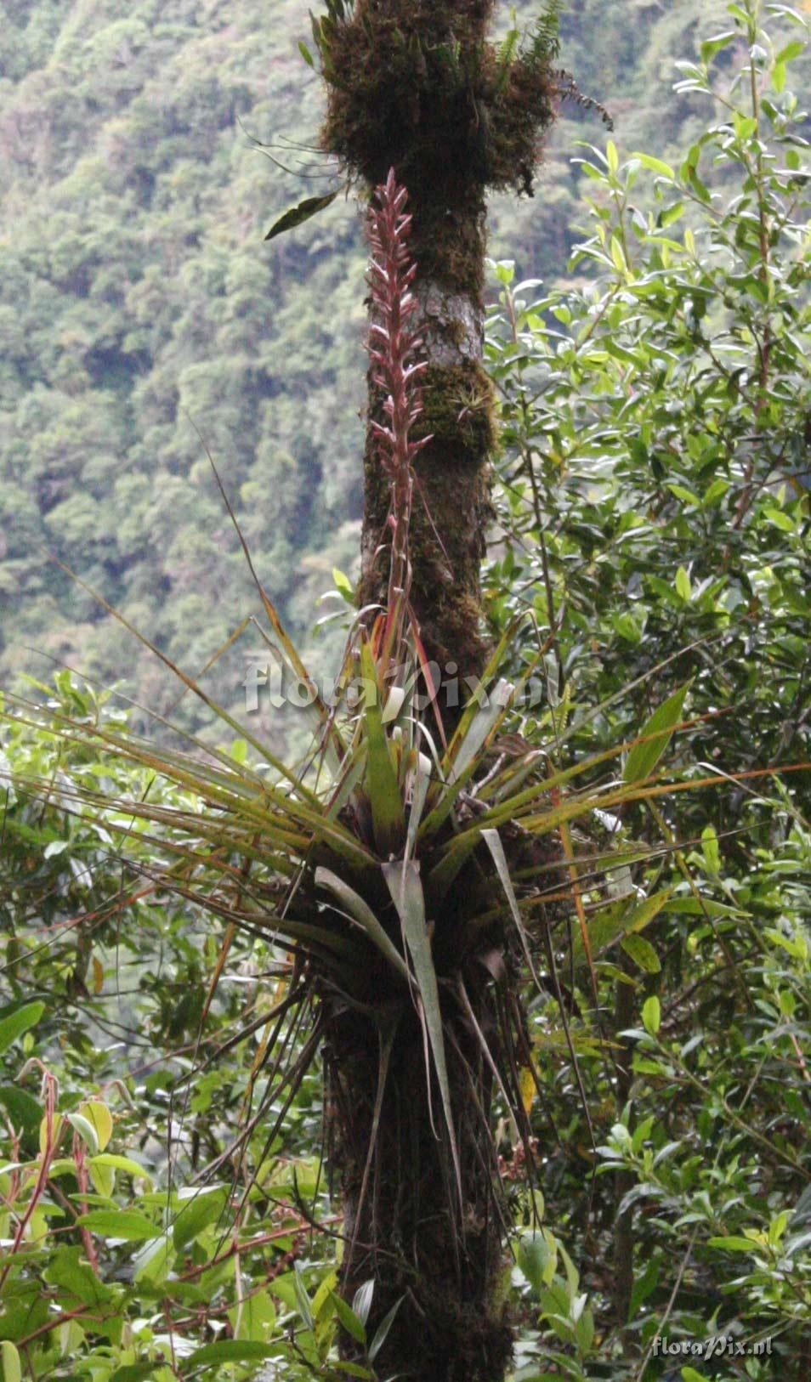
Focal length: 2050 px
Measured from the camera, the flower stalk is 2.72m away.
Looking through the camera, the long green leaf @ [424, 979] is about 2.46m away.
The surface at [680, 564] has a depth from the camera of 3.79m.
The segment joining the long green leaf @ [424, 979] and the flower stalk @ [397, 388] has a length of 0.79m.
